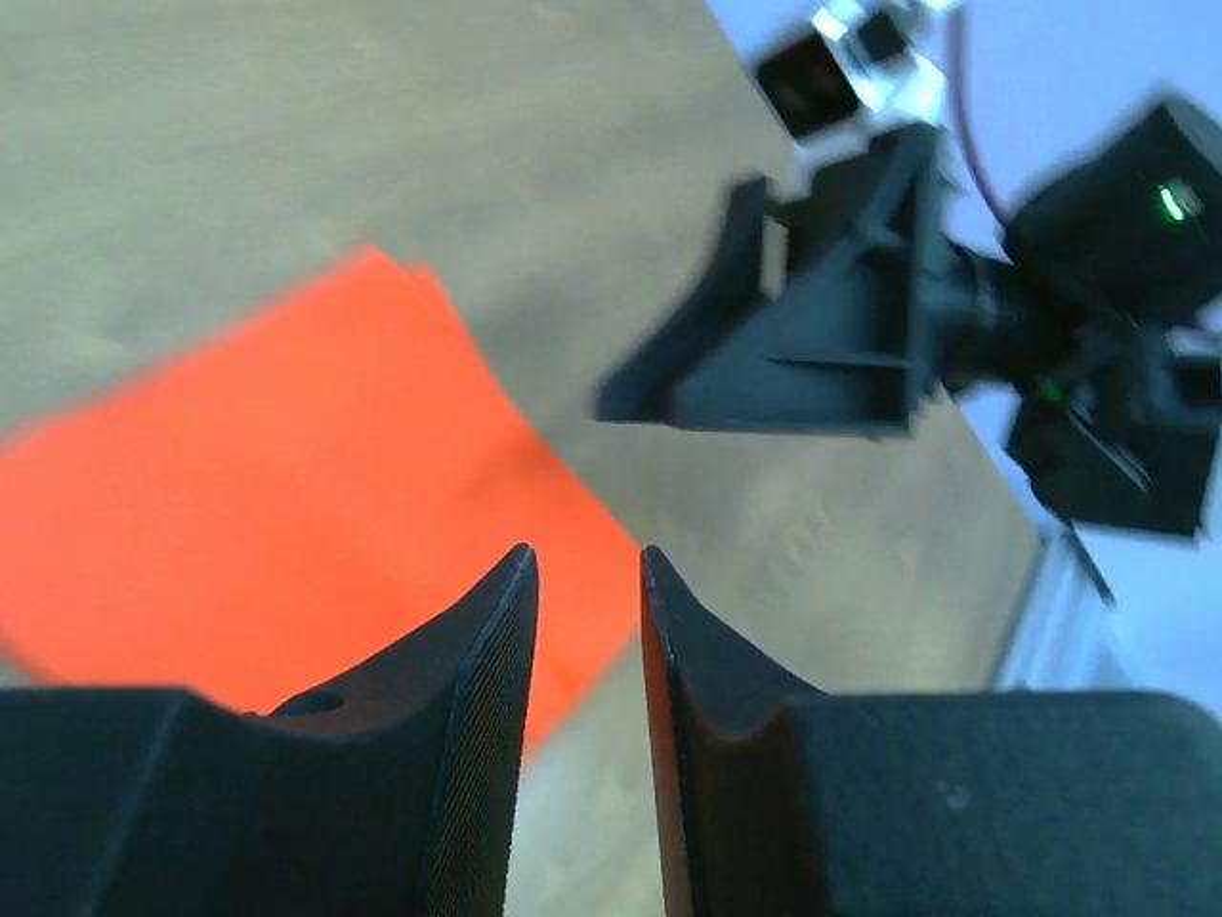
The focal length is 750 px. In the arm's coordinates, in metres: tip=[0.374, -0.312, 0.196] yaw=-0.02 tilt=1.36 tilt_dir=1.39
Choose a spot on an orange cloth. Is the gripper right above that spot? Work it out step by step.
Orange cloth: at (226, 530)
Spot straight below the gripper: (319, 678)
Gap right in the picture ~ -0.043 m
Gap up in the picture ~ 0.050 m
Picture right, in the arm's axes = (cos(yaw), sin(yaw)) = (cos(-0.02), sin(-0.02)) = (1.000, -0.020)
Picture up, in the arm's axes = (-sin(yaw), cos(yaw)) = (0.020, 1.000)
Move = gap right * picture right + gap up * picture up = -0.043 * (1.000, -0.020) + 0.050 * (0.020, 1.000) = (-0.042, 0.051) m
Goal = tip + move = (0.374, -0.312) + (-0.042, 0.051) = (0.332, -0.261) m
Distance to move = sqrt((-0.042)**2 + 0.051**2) = 0.066 m
Lined up (within 0.02 m)? 0.066 >= 0.02, so no
